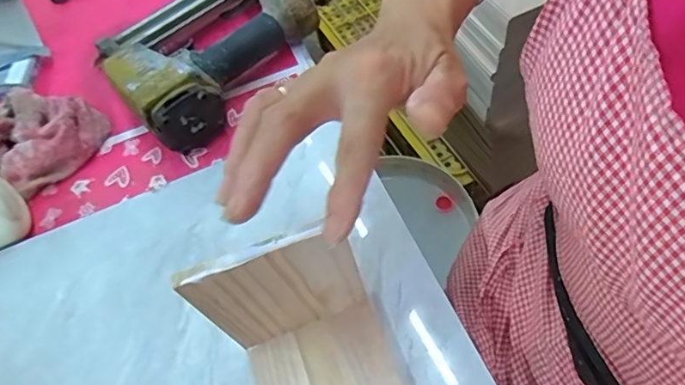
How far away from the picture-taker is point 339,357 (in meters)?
0.334

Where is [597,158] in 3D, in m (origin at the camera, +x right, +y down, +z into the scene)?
(0.104, -0.014, 0.192)

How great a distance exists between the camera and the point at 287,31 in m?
0.492

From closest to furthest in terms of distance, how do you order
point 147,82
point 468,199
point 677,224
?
point 677,224, point 147,82, point 468,199

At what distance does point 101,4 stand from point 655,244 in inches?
24.88

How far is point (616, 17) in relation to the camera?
0.595ft

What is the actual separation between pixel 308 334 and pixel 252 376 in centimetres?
4.5

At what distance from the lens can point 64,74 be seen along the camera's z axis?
563 mm

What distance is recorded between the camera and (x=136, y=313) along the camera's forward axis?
386mm

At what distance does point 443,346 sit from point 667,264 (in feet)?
0.626

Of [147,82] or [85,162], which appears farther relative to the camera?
[85,162]

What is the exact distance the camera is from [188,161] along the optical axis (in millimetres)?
463

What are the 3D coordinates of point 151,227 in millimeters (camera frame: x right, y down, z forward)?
(-148, 28, 424)

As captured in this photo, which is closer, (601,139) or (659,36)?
(659,36)

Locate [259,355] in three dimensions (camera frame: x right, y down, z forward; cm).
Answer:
(-5.4, 10.9, 34.8)

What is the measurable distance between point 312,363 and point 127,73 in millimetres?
289

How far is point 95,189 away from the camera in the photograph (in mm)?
475

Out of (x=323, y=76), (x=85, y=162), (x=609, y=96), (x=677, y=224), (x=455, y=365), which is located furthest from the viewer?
(x=85, y=162)

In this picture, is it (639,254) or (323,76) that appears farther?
(323,76)

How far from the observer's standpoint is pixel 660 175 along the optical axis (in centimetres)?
15.9

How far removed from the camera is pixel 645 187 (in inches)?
6.57

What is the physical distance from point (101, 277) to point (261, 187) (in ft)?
0.750

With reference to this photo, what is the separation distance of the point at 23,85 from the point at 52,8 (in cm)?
12.3
